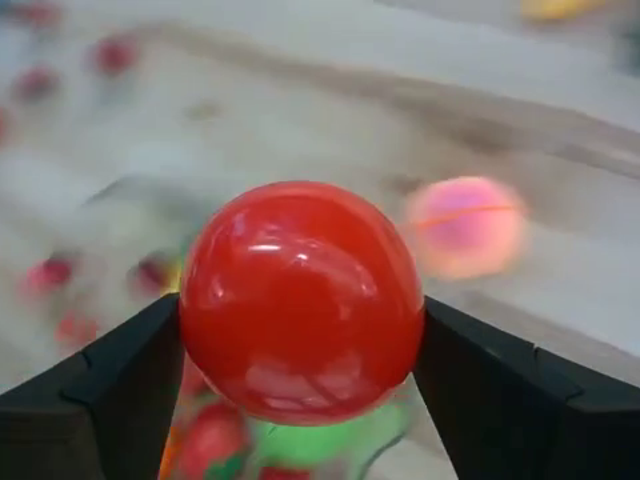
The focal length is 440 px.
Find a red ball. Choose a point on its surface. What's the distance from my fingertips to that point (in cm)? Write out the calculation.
Where the fingertips would meet: at (306, 313), depth ≈ 10.9 cm
Red ball: at (303, 299), depth ≈ 8.3 cm
Ahead = object depth − fingertip depth = 8.3 − 10.9 = -2.6 cm
Right of the fingertips ≈ -0.3 cm
Down from the fingertips ≈ -0.7 cm
Straight-line distance = √(ahead² + right² + down²) = √((-2.6)² + (-0.3)² + (-0.7)²) = 2.7 cm
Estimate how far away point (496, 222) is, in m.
0.20
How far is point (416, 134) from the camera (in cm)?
24.8
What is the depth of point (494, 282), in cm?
23.9
